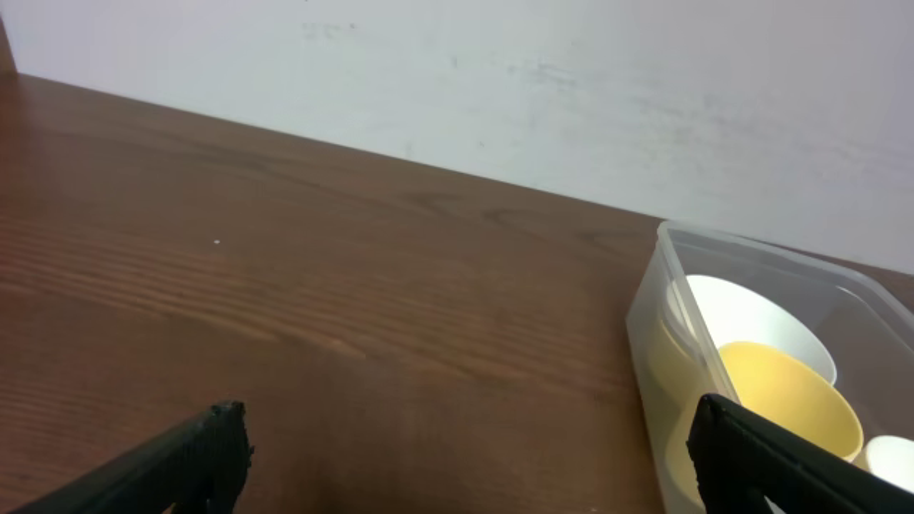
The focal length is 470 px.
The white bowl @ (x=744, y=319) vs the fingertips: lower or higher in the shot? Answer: Higher.
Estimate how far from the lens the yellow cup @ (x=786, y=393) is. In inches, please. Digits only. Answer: 10.5
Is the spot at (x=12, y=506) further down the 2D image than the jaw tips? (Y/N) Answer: Y.
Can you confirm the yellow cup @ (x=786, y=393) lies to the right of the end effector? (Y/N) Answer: Y.
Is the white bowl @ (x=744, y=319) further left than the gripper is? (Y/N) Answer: N.
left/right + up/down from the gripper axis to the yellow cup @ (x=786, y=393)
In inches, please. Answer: right: 7.5; down: 4.5
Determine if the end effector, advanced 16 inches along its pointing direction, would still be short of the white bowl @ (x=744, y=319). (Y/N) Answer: N.
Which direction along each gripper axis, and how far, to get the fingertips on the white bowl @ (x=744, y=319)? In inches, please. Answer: right: 9.1; down: 5.4; forward: 9.6
